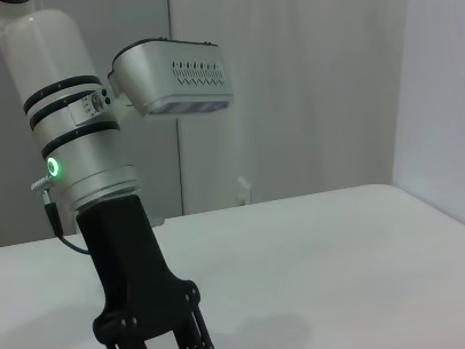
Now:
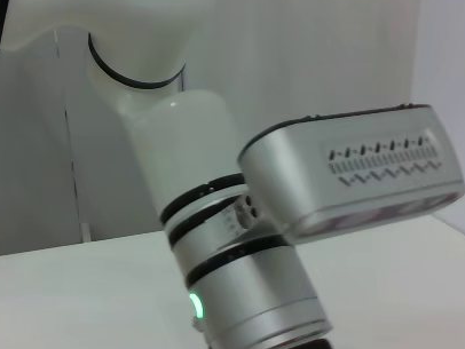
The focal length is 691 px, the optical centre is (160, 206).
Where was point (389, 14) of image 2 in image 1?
[378, 1]
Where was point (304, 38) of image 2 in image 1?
[293, 27]
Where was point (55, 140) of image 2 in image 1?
hidden
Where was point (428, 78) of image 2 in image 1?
[417, 64]
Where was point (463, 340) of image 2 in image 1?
[453, 325]
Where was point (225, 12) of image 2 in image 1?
[214, 1]
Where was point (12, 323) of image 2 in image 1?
[3, 316]
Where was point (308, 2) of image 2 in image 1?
out of view
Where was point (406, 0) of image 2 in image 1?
out of view
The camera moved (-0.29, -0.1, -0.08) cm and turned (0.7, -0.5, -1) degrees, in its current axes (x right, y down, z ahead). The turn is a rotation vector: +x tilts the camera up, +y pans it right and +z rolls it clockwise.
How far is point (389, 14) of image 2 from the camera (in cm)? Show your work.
Same point in image 1: (378, 1)
Lens distortion: small
Without the rotation = (378, 1) rotated by (-0.7, 0.5, 1) degrees = (387, 13)
Disparity in x = 387 − 389 = -2 px, too small to triangulate
Depth ≈ 106.2 cm
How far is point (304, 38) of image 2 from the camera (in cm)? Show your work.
Same point in image 1: (293, 27)
Lens distortion: small
Without the rotation = (293, 27) rotated by (-0.7, 0.5, 1) degrees = (302, 38)
Disparity in x = 302 − 304 = -2 px, too small to triangulate
Depth ≈ 130.9 cm
